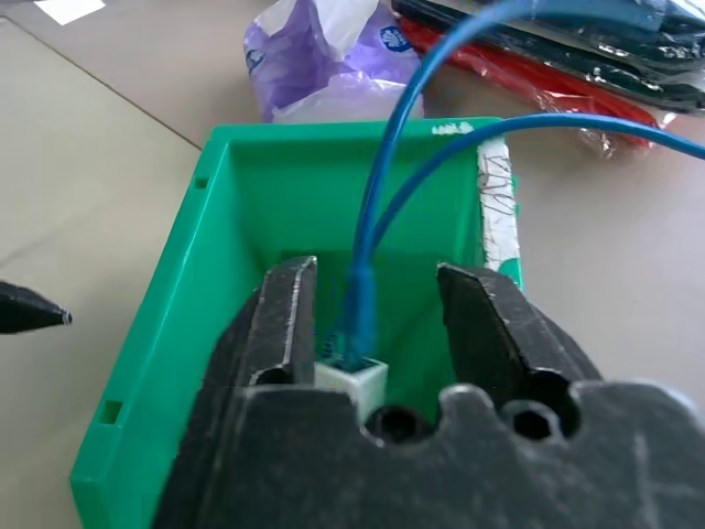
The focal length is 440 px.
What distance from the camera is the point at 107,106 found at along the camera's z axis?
15.31 inches

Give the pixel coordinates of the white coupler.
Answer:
(349, 381)

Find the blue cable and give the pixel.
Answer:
[373, 185]

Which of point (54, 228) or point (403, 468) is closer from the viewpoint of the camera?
point (403, 468)

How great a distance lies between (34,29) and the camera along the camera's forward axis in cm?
49.3

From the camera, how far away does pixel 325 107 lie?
0.810 ft

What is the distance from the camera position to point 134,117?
1.221 ft

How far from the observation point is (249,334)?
7.1 cm

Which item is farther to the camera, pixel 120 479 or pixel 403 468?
pixel 120 479

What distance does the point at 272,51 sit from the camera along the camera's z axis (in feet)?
0.924

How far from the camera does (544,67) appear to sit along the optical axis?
0.909ft

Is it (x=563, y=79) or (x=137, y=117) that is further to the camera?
(x=137, y=117)

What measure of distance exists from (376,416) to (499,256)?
0.094 metres

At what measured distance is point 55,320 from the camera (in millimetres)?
177

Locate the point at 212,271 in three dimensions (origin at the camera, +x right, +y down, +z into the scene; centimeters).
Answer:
(-5.4, 0.3, 17.2)

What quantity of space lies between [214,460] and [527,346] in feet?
0.165

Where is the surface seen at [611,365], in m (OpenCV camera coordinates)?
(0.121, 0.046, 0.197)

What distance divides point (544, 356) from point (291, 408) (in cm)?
4.0
